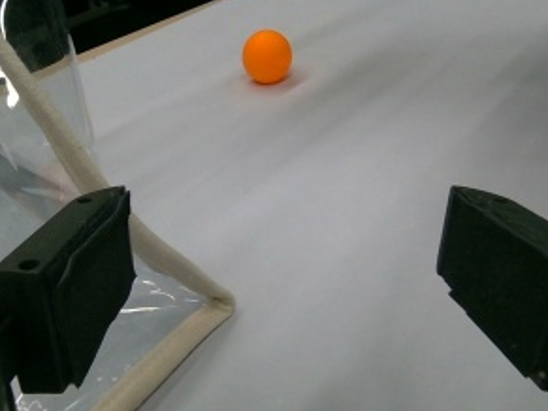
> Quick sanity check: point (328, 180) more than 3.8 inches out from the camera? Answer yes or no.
yes
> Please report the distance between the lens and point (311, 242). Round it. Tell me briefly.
From the viewpoint of this photo, point (311, 242) is 20 centimetres away.
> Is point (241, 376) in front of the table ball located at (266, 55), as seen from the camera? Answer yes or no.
yes
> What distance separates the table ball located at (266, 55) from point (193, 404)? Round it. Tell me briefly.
Between the table ball located at (266, 55) and point (193, 404), the distance is 25 centimetres.
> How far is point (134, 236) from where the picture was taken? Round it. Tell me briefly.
Looking through the camera, point (134, 236) is about 12 centimetres away.
